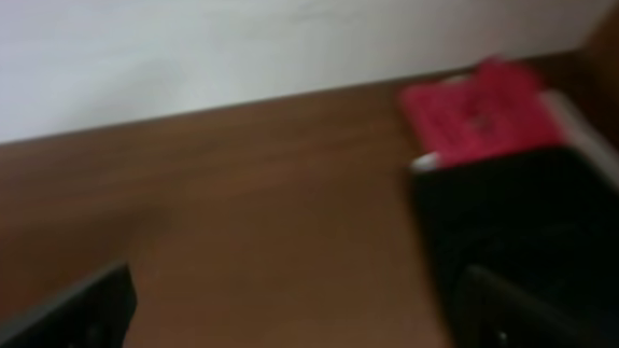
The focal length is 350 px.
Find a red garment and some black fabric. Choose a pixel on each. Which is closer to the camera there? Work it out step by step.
Red garment: pixel (478, 117), depth: about 45.4 cm
Black fabric: pixel (524, 214), depth: about 38.1 cm
Comparison: 38.1 < 45.4
Closer: black fabric
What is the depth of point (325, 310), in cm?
36.6
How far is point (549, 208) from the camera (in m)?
0.382
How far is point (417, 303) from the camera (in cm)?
36.5
